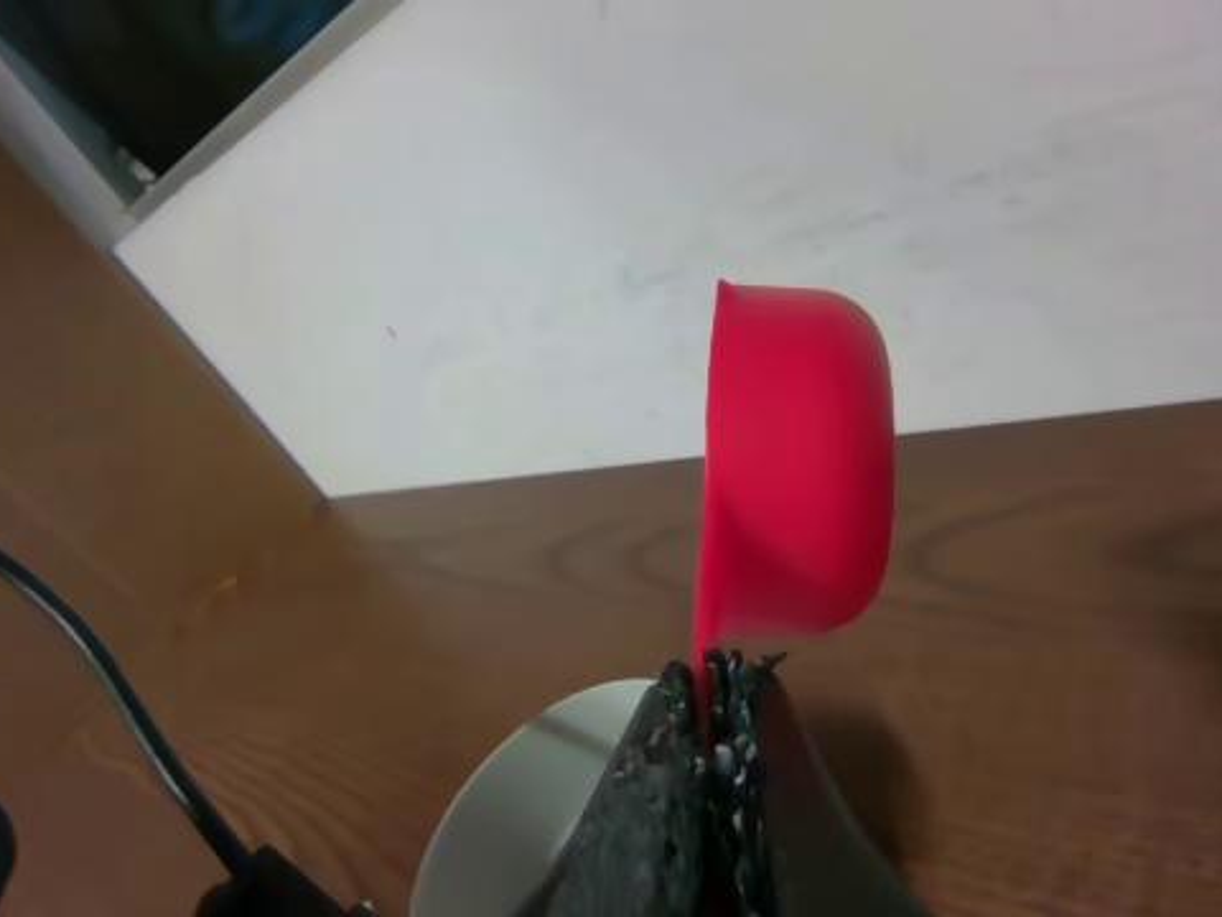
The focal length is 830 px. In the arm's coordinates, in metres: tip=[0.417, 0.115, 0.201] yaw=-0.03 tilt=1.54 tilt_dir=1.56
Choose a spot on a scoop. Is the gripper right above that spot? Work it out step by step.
Scoop: pixel (795, 472)
Where the gripper would land: below the image
Error right in the image ≈ 0.023 m
Error up in the image ≈ 0.016 m
Image right, in the arm's axes = (cos(yaw), sin(yaw)) = (cos(-0.03), sin(-0.03)) = (1.000, -0.030)
Image up, in the arm's axes = (-sin(yaw), cos(yaw)) = (0.030, 1.000)
Move = error right × image right + error up × image up = 0.023 × (1.000, -0.030) + 0.016 × (0.030, 1.000) = (0.023, 0.015) m
New position = tip + move = (0.417, 0.115) + (0.023, 0.015) = (0.440, 0.130) m
Distance to move = √(0.023² + 0.015²) = 0.027 m
Lined up (within 0.02 m)? 0.027 ≥ 0.02, so no
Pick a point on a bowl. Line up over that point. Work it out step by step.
Bowl: pixel (515, 790)
Where the gripper would land: below the image
Error right in the image ≈ -0.147 m
Error up in the image ≈ 0.155 m
Image right, in the arm's axes = (cos(yaw), sin(yaw)) = (cos(-0.03), sin(-0.03)) = (1.000, -0.030)
Image up, in the arm's axes = (-sin(yaw), cos(yaw)) = (0.030, 1.000)
Move = error right × image right + error up × image up = -0.147 × (1.000, -0.030) + 0.155 × (0.030, 1.000) = (-0.142, 0.159) m
New position = tip + move = (0.417, 0.115) + (-0.142, 0.159) = (0.275, 0.274) m
Distance to move = √((-0.142)² + 0.159²) = 0.213 m
Lined up already (within 0.02 m)? 0.213 ≥ 0.02, so no
